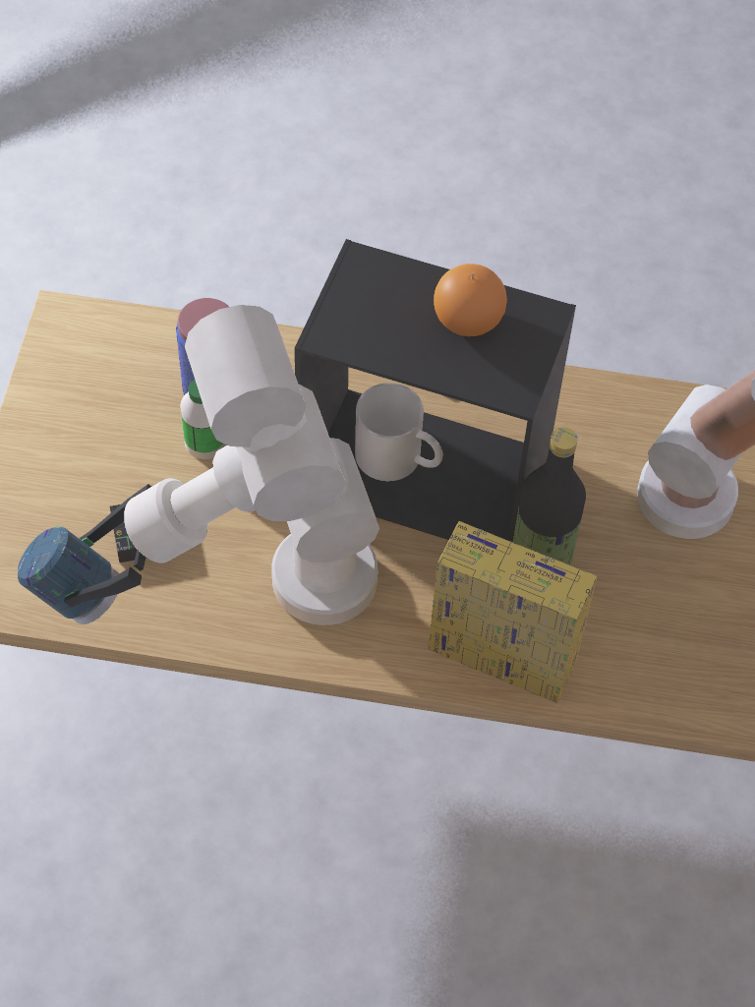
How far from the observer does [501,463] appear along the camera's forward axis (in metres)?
2.431

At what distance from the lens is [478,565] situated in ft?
6.928

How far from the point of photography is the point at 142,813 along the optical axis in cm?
289.5

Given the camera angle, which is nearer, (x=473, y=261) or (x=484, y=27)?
(x=473, y=261)

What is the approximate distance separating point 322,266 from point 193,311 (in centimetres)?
113.9

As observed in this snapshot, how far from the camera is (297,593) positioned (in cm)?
228.7

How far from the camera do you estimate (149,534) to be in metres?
2.037

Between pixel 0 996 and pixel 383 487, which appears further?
pixel 0 996

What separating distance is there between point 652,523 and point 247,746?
2.872 ft

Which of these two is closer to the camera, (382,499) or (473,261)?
(382,499)

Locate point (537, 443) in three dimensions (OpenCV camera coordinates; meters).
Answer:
(0.191, -0.072, 2.238)

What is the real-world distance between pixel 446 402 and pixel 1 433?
1.929 ft

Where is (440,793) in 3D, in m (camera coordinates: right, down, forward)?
(0.099, 0.453, 2.925)

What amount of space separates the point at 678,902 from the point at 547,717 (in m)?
0.734

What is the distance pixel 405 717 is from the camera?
2994 mm

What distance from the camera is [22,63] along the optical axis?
3.748 m

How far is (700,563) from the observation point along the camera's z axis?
7.757 ft

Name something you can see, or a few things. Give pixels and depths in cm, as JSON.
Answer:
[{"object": "bottle", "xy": [552, 502], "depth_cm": 216.0}, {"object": "box", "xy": [509, 611], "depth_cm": 212.7}]
